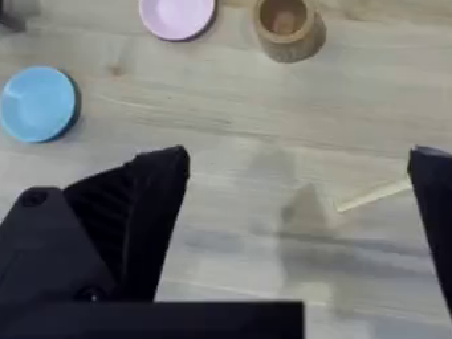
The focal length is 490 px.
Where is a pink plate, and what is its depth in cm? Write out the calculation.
Pixel: (178, 1)
Edges: (138, 5), (216, 5)
Apparent size = 216 - 138 = 78 px
Physical size: about 8.2 cm
Depth = focal length * physical size / apparent size = 490 * 8.2 / 78 = 51.5 cm
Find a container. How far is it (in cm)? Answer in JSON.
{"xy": [286, 23], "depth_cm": 47.7}
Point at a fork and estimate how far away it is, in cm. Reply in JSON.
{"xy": [371, 197], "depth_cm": 46.2}
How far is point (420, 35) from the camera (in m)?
0.491
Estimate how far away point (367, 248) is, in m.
0.456
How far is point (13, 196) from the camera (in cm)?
48.5
